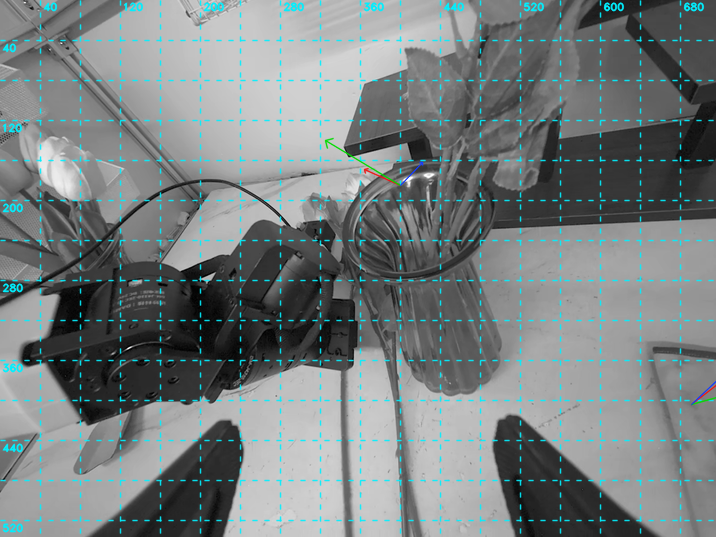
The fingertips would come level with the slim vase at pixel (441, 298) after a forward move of 11.3 centimeters.
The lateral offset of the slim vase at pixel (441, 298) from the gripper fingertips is 5.2 centimeters right.
